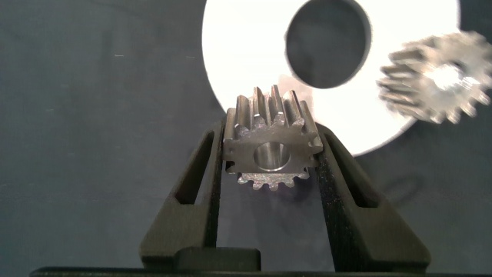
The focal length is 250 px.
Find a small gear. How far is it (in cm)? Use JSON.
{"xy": [436, 81], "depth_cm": 11.9}
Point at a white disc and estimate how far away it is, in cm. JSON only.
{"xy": [247, 24], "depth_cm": 14.0}
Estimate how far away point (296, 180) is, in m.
0.17
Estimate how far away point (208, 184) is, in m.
0.08
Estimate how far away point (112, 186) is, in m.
0.17
